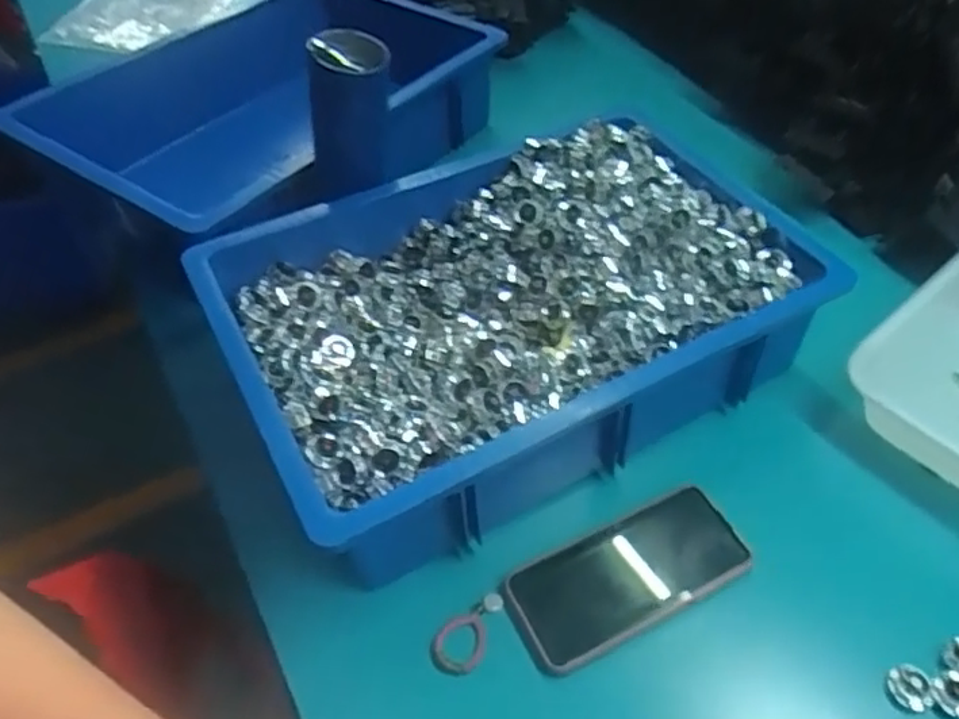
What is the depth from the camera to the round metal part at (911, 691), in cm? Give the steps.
Edge pixels: (908, 664), (908, 712)
Real size across the view: about 3.1 cm
Size in pixels = 712 - 664 = 48 px
Focal length: about 770 px
Depth = focal length * real size / size in pixels = 770 * 3.1 / 48 = 49.7 cm
